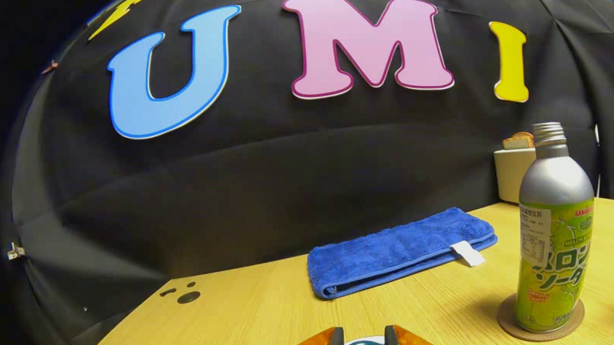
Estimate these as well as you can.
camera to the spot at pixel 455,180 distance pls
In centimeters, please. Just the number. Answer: 49.1
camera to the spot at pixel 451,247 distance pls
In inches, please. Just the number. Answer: 11.9
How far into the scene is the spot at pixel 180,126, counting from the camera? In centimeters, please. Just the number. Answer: 45.0
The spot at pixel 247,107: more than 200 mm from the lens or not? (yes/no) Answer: Yes
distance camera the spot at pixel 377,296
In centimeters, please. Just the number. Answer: 26.0
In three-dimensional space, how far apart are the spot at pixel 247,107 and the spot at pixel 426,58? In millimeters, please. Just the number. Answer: 403
